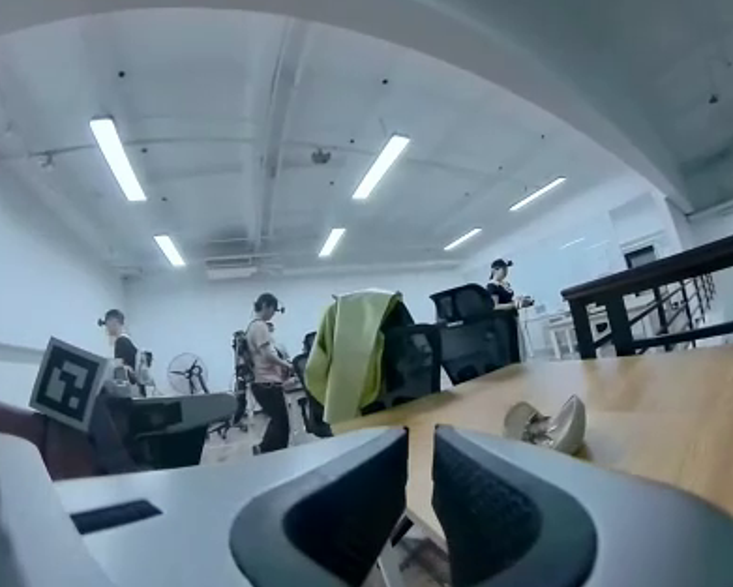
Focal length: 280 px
The range from the camera to pixel (278, 265) is 5.88 m.
Pixel (525, 137) is at a depth of 3.77 m.
Looking through the camera, pixel (407, 351) is about 1.04 m away.
Pixel (597, 160) has a depth from the camera of 3.66 m.
